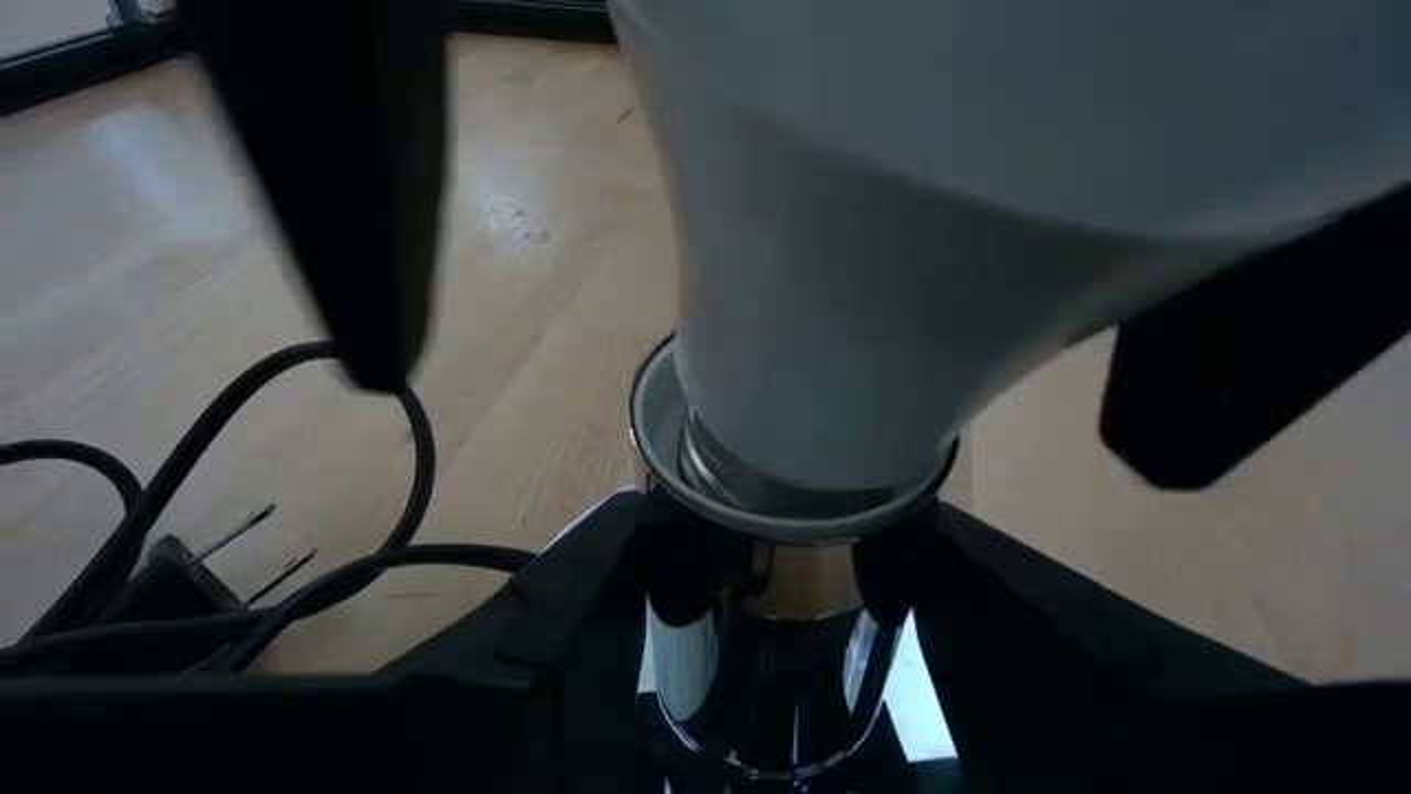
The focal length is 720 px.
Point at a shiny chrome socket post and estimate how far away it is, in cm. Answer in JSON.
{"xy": [772, 620], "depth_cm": 9.6}
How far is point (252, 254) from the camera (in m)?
0.27
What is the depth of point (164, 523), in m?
0.17
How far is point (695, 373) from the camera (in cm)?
7.8
